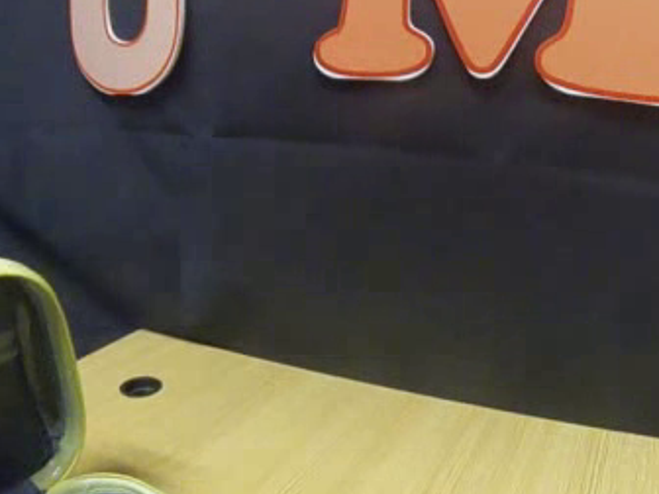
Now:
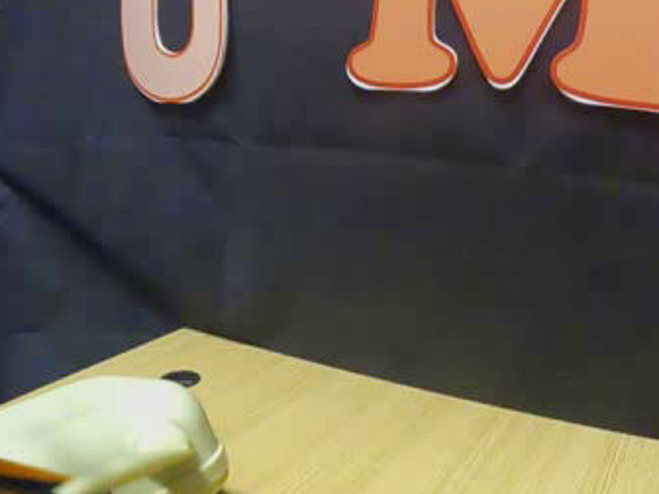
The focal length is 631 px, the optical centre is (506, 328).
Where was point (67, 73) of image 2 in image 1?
[15, 67]
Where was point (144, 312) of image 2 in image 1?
[99, 314]
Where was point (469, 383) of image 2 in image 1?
[445, 381]
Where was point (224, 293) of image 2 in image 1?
[184, 293]
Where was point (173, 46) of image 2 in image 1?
[126, 34]
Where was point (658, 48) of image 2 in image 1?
[648, 37]
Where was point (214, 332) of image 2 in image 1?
[175, 334]
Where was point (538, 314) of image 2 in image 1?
[517, 311]
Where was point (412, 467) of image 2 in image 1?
[395, 473]
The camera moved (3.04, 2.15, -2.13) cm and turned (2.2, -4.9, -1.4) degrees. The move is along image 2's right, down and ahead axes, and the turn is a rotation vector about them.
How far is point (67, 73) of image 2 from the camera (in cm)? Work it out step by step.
Same point in image 1: (15, 67)
Lens distortion: too large to triangulate
Estimated depth ≈ 69.1 cm
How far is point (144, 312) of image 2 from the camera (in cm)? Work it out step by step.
Same point in image 1: (99, 314)
Lens distortion: too large to triangulate
Estimated depth ≈ 83.6 cm
